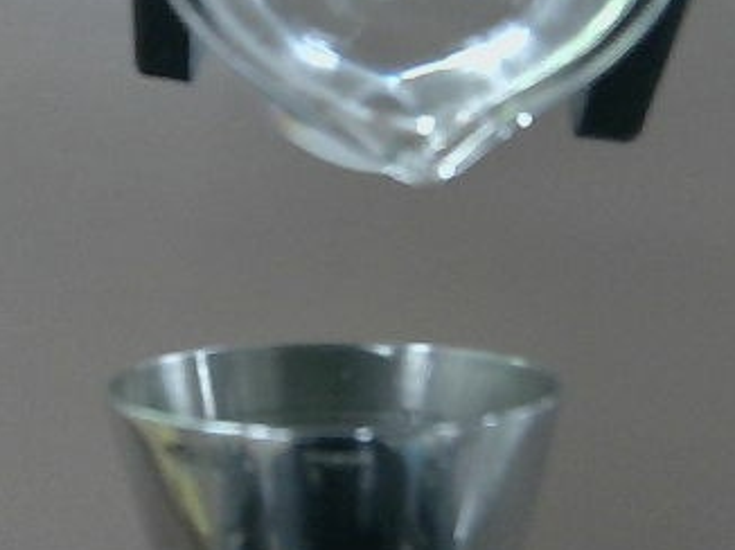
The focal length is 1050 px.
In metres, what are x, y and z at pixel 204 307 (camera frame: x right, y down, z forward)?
(-0.055, 0.011, 0.354)

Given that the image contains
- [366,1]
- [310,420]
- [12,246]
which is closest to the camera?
[366,1]

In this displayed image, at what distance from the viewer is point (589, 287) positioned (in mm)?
376

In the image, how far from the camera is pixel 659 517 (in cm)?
31.5

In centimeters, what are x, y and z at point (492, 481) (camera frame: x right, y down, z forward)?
(1.1, 1.9, 10.2)

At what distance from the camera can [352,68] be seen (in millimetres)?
111

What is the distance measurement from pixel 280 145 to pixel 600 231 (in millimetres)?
126

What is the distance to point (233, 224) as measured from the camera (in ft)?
1.262

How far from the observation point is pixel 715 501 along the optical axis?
1.052 ft

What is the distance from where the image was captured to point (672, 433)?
336mm

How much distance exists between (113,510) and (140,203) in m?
0.130

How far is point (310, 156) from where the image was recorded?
1.360 feet

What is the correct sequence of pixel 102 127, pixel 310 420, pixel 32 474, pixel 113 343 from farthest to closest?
pixel 102 127 > pixel 113 343 > pixel 32 474 > pixel 310 420

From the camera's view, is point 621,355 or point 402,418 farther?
point 621,355

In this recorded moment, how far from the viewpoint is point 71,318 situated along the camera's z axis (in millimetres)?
346

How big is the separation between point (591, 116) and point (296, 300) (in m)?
0.227

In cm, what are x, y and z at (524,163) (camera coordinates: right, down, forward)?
(6.1, -4.4, 42.1)

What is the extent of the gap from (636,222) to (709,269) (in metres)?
0.030

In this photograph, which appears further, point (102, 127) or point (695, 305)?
point (102, 127)

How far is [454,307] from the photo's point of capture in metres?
0.364

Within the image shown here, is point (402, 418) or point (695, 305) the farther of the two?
point (695, 305)

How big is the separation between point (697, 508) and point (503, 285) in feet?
0.313

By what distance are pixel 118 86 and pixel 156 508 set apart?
0.359 m
